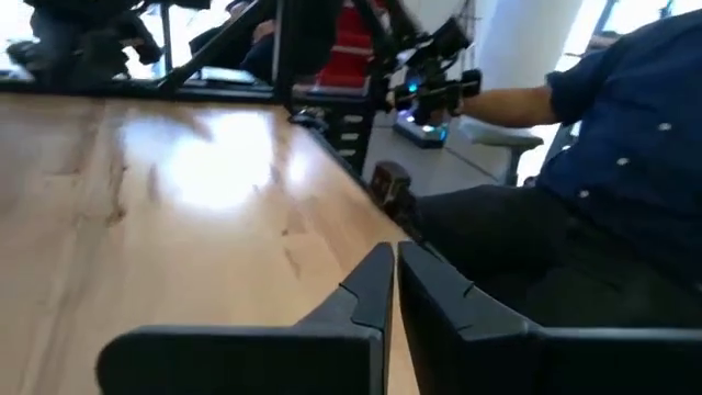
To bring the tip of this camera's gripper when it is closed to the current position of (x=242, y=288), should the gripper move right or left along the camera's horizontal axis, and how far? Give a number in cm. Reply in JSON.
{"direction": "left", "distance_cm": 9.7}

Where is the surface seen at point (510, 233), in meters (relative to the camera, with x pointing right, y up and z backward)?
(0.313, -0.064, -0.708)

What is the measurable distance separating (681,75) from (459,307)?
2.265 ft

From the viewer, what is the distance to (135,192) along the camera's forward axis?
1.186 ft

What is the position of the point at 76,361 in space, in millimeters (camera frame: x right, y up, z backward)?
(-160, -93, -203)

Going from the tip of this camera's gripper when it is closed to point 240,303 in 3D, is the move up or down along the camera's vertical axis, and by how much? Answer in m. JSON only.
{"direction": "down", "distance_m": 0.057}

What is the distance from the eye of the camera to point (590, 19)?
2.271 meters

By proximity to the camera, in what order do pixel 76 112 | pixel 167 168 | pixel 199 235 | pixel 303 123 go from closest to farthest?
pixel 199 235
pixel 167 168
pixel 76 112
pixel 303 123

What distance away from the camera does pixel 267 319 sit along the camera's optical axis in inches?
10.03

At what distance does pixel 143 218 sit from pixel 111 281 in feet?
0.272

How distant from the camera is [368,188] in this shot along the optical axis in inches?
18.17

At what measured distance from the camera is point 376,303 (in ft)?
0.224

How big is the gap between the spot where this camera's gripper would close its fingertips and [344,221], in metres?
0.281

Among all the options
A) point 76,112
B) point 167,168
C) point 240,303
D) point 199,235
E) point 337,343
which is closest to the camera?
point 337,343

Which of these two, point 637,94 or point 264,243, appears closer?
point 264,243

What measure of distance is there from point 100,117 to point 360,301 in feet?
1.923

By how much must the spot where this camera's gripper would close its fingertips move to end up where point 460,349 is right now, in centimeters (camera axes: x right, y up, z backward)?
(0.7, -0.4, 5.4)

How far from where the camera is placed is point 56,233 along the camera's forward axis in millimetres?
290

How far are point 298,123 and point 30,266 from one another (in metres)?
0.454

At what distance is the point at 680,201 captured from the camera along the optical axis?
0.503m

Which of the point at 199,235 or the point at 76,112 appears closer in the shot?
the point at 199,235

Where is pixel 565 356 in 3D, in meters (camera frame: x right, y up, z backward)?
(0.021, -0.016, -0.035)

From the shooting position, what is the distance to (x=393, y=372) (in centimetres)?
23.7

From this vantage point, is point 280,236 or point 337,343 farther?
point 280,236

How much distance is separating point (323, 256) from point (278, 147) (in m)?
0.257

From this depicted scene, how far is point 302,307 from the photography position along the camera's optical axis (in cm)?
27.2

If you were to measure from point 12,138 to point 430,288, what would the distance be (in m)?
0.540
